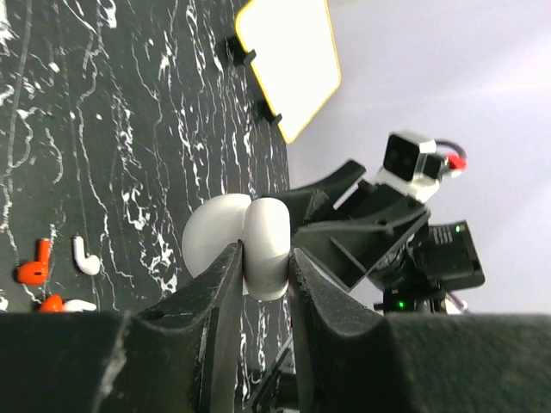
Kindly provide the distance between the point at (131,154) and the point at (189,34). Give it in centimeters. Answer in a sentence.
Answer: The actual distance between the point at (131,154) and the point at (189,34) is close to 21.1 cm.
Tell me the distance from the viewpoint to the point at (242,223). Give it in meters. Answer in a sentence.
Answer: The distance from the camera to the point at (242,223) is 0.154 m.
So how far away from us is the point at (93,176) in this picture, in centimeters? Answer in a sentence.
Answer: The point at (93,176) lies at roughly 28.1 cm from the camera.
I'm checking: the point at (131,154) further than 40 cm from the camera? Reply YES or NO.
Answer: NO
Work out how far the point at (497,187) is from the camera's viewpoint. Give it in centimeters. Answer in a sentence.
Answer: The point at (497,187) has a depth from the camera of 70.4 cm.
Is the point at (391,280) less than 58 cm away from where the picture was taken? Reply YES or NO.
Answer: YES
